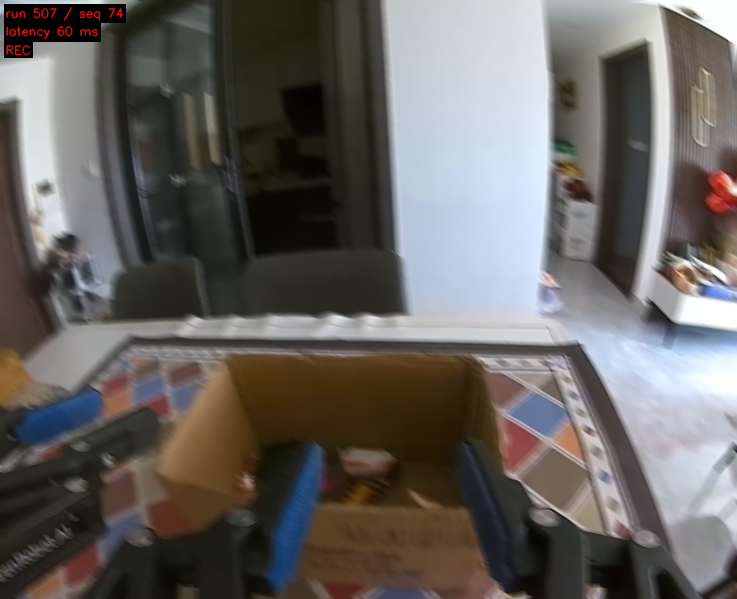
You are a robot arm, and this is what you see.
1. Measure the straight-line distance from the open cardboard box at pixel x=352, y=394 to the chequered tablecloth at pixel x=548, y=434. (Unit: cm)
25.3
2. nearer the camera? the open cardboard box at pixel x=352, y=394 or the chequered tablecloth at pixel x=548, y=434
open cardboard box
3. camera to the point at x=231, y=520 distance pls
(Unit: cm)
6.7
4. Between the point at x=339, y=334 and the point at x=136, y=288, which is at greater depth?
point at x=136, y=288
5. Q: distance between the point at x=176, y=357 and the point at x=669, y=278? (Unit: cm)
245.2
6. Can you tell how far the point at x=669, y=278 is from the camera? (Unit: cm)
162.8
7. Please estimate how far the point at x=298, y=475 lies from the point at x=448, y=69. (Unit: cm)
137.8
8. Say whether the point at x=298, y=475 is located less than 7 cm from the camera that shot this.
no
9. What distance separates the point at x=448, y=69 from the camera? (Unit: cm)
108.7
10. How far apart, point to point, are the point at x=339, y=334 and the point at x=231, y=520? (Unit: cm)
57.9
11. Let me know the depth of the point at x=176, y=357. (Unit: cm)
63.0
